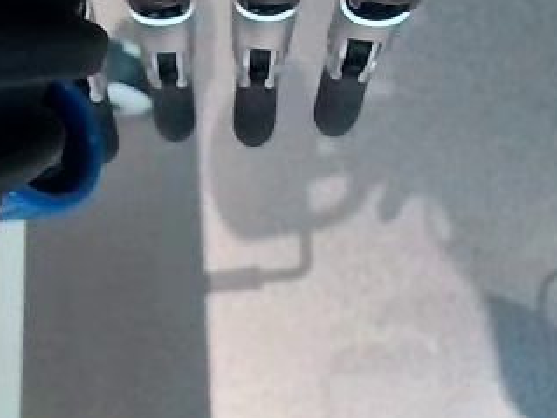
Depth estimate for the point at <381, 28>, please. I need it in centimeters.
It's about 14.1 centimeters away.

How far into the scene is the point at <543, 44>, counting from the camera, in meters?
That's 0.523 meters.

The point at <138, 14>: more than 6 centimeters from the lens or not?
yes

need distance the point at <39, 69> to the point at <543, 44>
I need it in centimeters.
Just about 53.5 centimeters.

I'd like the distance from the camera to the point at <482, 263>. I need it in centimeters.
Roughly 51.1 centimeters.

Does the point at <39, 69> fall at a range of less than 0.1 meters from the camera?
yes

